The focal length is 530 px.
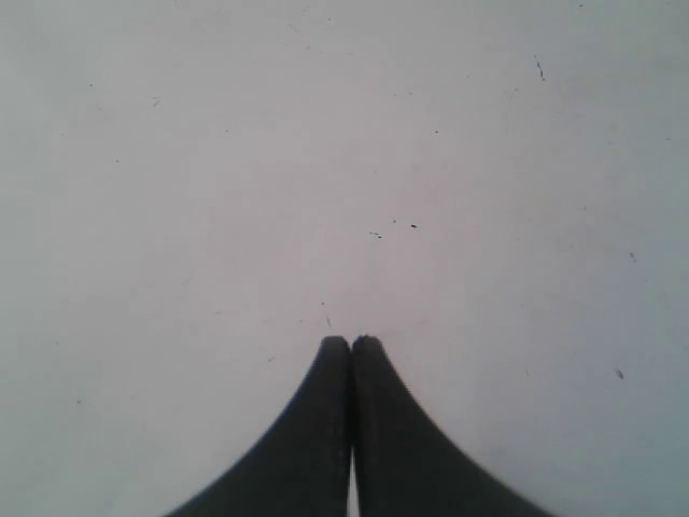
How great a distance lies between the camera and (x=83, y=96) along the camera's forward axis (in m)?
0.49

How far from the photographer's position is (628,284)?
0.930 feet

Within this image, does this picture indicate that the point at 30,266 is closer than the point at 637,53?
Yes

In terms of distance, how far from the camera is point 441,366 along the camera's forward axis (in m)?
0.26

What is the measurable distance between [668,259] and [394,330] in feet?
0.51

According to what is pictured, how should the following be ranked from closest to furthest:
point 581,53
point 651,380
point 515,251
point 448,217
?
point 651,380, point 515,251, point 448,217, point 581,53

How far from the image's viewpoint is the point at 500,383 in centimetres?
25.2

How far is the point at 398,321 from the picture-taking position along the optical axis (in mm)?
282

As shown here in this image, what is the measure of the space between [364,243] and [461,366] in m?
0.10

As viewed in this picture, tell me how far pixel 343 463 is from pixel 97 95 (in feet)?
1.65

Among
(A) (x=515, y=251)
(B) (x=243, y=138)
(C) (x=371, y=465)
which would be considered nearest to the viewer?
(C) (x=371, y=465)

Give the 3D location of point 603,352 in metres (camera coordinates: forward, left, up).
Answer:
(0.258, -0.125, -0.057)

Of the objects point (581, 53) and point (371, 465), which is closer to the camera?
point (371, 465)

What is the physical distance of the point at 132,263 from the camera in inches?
13.22

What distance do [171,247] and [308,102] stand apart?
0.581ft

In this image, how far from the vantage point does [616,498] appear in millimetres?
214

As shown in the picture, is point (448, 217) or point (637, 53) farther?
point (637, 53)

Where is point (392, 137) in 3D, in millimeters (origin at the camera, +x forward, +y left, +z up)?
(399, -37, 73)

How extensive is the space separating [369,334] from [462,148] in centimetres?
16.9

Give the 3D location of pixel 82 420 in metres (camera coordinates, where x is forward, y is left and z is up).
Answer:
(0.268, 0.130, -0.093)

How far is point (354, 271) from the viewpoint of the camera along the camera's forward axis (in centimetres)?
31.0

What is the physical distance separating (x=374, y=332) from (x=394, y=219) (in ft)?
0.28

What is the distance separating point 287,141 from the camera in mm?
410
